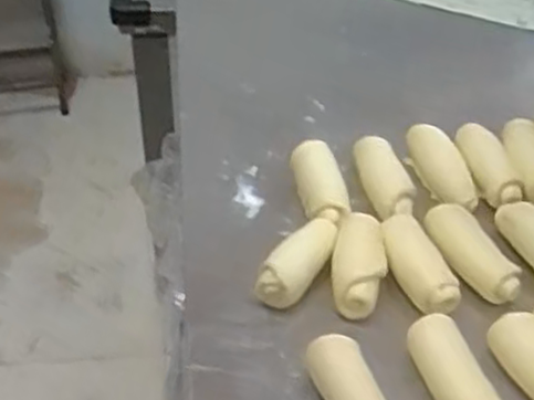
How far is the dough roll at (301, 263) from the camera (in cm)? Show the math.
Opposite edges: (325, 218), (265, 305)
Physical span ≈ 8.0 cm
Span in pixels = sqrt((325 - 265)^2 + (305 - 218)^2) = 106 px
Focal length ≈ 820 px
Depth = focal length * physical span / span in pixels = 820 * 8.0 / 106 = 61.9 cm
